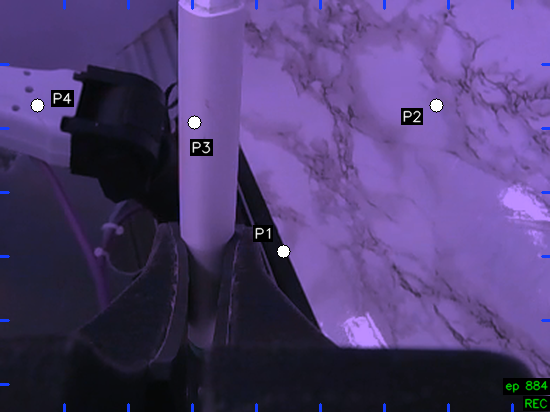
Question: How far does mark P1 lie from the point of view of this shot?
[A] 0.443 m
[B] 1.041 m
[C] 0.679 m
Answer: A

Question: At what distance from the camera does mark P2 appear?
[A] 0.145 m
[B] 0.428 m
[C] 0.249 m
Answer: B

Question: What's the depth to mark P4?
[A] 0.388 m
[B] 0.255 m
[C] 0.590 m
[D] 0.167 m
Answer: A

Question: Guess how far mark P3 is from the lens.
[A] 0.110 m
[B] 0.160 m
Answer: A

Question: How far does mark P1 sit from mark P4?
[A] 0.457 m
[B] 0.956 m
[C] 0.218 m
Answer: C

